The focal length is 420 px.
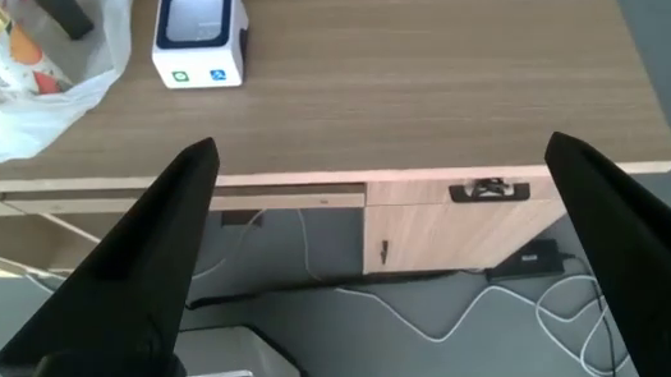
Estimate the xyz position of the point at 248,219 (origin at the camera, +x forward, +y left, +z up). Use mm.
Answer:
(1164, 239, -83)

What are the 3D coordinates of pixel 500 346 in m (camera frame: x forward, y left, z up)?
(1.063, -0.420, -0.403)

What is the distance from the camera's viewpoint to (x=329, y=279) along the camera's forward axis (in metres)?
1.073

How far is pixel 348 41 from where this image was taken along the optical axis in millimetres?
521

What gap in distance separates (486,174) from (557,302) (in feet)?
2.773

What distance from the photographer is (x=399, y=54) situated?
511 millimetres

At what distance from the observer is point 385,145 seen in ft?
1.491

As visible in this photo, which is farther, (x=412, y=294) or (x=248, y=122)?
(x=412, y=294)

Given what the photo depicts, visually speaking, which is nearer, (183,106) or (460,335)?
(183,106)

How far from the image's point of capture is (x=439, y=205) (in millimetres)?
574

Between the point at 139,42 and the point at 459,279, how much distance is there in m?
0.955

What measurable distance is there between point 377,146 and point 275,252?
28.11 inches

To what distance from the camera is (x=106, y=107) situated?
1.593ft

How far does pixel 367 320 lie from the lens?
1098 mm

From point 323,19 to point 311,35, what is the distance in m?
0.031

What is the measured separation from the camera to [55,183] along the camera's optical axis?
45.0 centimetres

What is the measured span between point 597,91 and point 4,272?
1.300m

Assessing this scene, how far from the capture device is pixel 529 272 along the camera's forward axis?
111.8 cm

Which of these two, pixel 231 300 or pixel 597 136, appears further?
pixel 231 300

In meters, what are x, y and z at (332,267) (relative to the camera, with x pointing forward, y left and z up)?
(1.084, 0.006, -0.202)

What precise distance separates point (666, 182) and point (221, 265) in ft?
4.227
